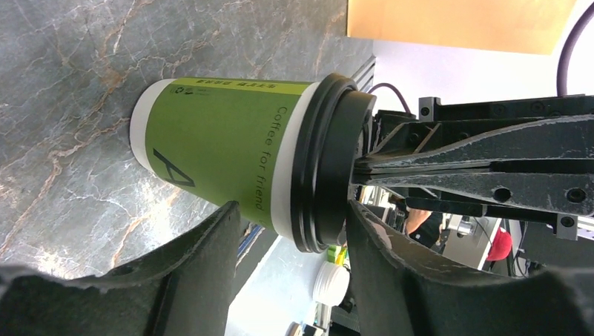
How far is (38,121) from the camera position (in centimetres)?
13.4

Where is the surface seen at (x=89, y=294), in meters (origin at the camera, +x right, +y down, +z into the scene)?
(-0.027, 0.017, 0.042)

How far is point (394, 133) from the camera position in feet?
0.672

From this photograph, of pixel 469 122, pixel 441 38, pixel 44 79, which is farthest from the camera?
pixel 441 38

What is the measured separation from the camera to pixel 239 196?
0.482 ft

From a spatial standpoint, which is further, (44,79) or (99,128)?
(99,128)

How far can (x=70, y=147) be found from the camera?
0.149 meters

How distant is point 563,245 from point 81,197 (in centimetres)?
111.0

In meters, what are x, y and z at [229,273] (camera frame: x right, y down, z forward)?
(-0.025, 0.039, 0.119)

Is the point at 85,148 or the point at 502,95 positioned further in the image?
the point at 502,95

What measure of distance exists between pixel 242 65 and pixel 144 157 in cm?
12.3

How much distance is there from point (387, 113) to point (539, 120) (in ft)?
0.995

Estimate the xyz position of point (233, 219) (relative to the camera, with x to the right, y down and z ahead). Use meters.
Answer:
(-0.025, 0.021, 0.129)

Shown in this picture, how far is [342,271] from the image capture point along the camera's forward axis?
729mm

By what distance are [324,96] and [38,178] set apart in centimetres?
13.1

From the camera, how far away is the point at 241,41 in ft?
0.829

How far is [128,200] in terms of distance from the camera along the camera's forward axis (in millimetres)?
188

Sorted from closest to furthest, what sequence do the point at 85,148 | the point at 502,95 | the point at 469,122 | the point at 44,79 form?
the point at 44,79 < the point at 85,148 < the point at 469,122 < the point at 502,95

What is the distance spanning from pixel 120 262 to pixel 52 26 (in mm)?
132

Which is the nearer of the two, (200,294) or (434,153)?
(200,294)

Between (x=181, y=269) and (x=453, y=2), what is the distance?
0.476m

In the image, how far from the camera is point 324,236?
5.60 inches

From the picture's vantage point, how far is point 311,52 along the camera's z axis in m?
0.392
